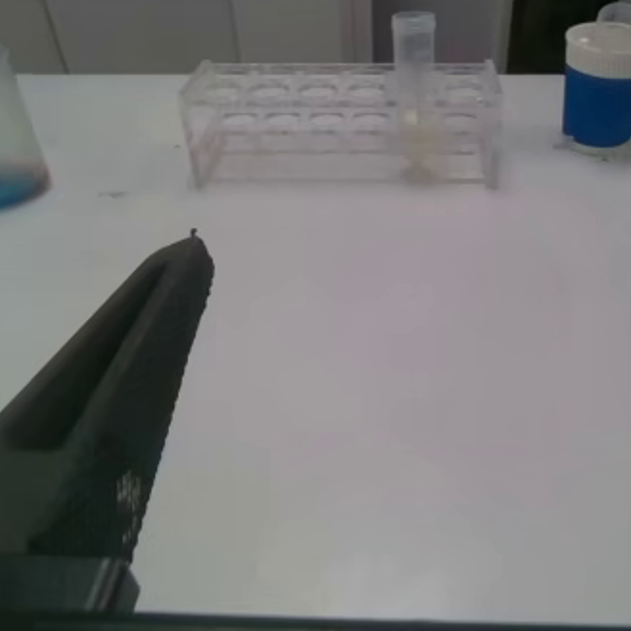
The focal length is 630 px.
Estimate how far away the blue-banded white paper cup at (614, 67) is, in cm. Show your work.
True span: about 9.9 cm
Edge pixels: (611, 149), (617, 23)
Span in pixels = sqrt((617 - 611)^2 + (149 - 23)^2) = 126 px
Depth = focal length * true span / span in pixels = 630 * 9.9 / 126 = 49.5 cm
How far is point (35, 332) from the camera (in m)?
0.363
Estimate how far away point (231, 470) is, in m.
0.291
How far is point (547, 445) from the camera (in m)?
0.301
